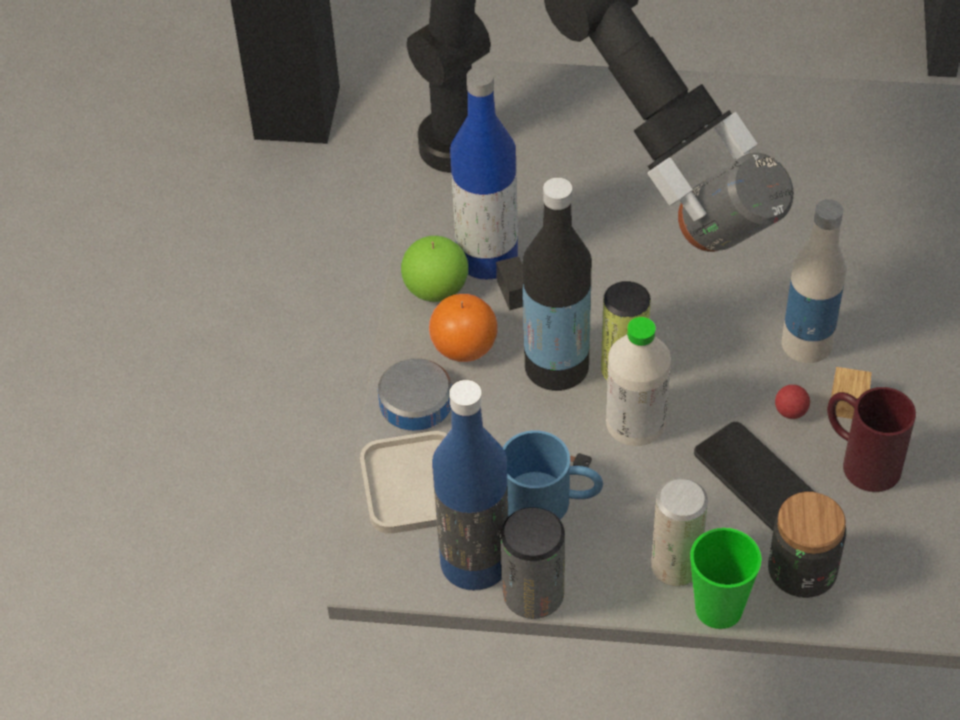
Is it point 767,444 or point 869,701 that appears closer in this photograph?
point 767,444

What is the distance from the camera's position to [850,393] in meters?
2.168

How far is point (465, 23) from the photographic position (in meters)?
2.274

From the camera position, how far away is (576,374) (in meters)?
2.219

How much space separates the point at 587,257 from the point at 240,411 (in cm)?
124.3

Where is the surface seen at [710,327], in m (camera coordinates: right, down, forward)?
(0.274, -0.039, 2.285)

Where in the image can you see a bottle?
(470,495)

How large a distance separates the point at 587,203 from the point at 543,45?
4.569ft

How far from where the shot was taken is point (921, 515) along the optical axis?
83.12 inches

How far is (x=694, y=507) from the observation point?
1.966 meters

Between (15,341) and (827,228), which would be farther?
(15,341)

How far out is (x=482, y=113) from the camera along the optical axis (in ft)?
7.063

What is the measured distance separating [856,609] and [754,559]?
0.472 ft

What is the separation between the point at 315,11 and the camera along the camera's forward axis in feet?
11.085

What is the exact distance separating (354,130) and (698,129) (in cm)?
165.4

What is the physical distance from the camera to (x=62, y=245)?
3454 millimetres

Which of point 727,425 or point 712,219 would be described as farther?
point 727,425

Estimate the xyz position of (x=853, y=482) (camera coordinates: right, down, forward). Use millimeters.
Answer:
(415, 136, 2136)
